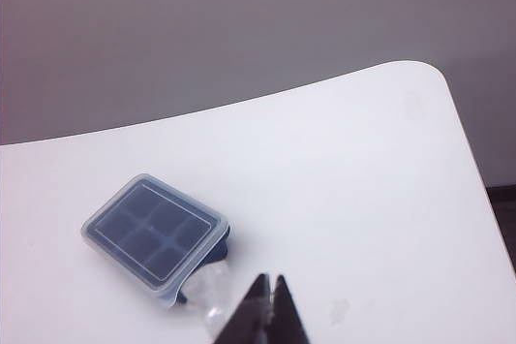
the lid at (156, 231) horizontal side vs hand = left
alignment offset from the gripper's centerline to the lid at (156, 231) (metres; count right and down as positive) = (-0.11, 0.17)
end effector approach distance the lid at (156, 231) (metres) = 0.17
